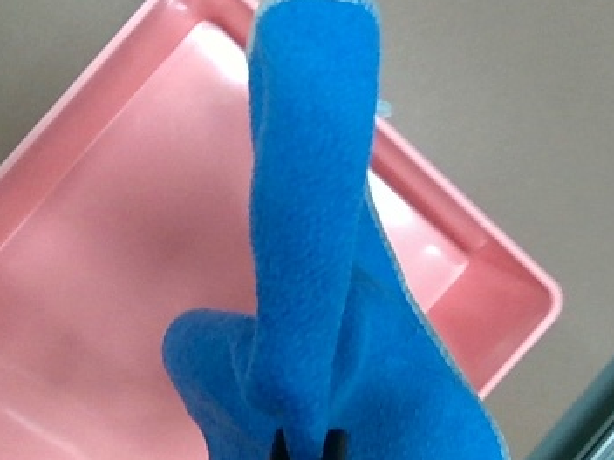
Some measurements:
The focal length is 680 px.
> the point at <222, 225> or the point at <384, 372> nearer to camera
the point at <384, 372>
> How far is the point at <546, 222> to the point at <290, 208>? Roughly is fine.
13 in
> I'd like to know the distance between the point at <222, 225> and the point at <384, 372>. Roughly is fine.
10 in
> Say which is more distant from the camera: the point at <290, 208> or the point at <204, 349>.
the point at <204, 349>
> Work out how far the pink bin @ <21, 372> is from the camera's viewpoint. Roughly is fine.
16 in
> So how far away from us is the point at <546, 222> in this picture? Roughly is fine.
17 in
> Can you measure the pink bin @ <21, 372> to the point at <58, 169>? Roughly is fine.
5 in
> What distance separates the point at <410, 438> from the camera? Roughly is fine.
6 in
